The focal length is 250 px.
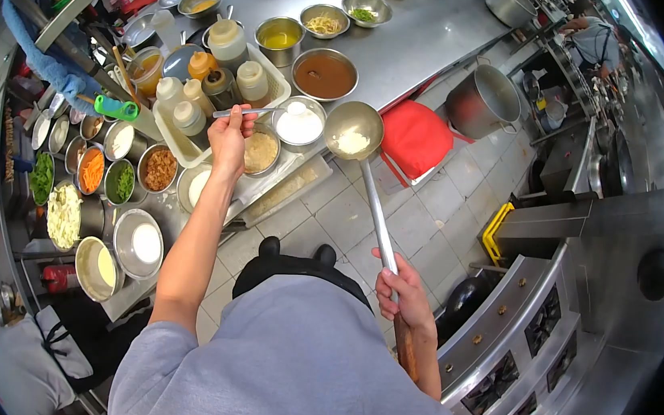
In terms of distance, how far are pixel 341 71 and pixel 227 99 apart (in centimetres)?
30.8

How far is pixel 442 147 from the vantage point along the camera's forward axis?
3.566ft

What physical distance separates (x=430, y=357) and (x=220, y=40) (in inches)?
27.50

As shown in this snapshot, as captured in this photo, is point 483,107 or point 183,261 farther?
point 483,107

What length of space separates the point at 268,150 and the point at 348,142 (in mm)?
185

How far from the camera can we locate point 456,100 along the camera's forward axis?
1.088m

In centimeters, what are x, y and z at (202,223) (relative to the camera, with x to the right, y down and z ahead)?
(-20.1, 2.6, 34.7)

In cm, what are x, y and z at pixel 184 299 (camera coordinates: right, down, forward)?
(-22.4, 14.4, 31.1)

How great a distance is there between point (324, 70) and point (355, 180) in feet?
3.200

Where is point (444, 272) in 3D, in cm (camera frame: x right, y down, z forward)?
(77.0, 44.5, 152.9)

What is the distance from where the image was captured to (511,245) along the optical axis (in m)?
1.259

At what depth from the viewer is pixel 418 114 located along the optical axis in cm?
112.5

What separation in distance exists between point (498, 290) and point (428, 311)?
975 millimetres

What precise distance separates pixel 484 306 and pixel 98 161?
1623 mm

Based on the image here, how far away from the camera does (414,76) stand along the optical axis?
2.201 ft

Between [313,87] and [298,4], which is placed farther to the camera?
[298,4]

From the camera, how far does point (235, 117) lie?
38.1 centimetres

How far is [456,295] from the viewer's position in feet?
4.428

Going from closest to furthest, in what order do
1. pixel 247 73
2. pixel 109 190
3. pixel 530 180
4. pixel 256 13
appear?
1. pixel 247 73
2. pixel 109 190
3. pixel 256 13
4. pixel 530 180

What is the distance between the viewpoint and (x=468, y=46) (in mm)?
728

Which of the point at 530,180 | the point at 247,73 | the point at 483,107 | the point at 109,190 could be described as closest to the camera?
the point at 247,73

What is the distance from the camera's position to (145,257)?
1.646 feet

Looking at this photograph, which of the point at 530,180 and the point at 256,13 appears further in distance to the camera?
the point at 530,180
